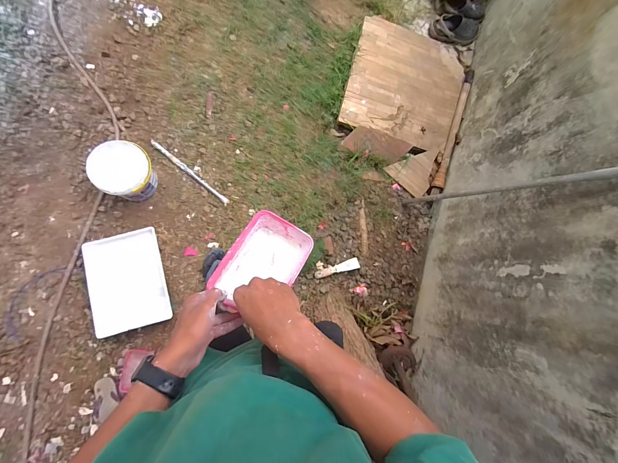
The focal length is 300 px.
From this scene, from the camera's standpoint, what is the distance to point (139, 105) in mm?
1320

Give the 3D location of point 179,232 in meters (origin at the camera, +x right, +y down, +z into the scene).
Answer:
(-0.558, 0.004, 1.272)

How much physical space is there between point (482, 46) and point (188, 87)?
1432 millimetres

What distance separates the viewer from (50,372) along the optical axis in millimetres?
1147

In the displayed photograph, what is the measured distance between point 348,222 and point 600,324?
2.935ft

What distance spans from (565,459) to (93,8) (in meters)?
2.248

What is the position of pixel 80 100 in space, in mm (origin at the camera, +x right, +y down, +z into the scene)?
(-1005, -574, 1300)

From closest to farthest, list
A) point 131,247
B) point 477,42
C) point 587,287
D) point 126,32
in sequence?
1. point 587,287
2. point 131,247
3. point 126,32
4. point 477,42

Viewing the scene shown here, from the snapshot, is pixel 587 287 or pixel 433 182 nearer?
pixel 587 287

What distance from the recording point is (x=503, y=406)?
0.773 meters

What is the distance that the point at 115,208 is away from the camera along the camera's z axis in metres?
1.265

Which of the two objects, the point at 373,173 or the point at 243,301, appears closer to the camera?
the point at 243,301

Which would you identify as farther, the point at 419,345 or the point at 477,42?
the point at 477,42

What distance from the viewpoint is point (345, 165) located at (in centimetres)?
137.9

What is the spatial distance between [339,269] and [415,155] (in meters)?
0.659

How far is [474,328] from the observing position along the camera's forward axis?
0.954m

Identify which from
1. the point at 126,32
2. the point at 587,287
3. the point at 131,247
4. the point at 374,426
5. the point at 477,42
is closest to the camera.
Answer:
the point at 374,426

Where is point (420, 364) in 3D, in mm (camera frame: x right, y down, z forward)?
(443, 530, 1176)

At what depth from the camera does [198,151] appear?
1324mm

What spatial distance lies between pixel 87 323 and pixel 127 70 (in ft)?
3.591

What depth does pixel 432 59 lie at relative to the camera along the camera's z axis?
4.790ft

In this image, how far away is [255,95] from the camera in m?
1.365

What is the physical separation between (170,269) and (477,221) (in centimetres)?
122.7
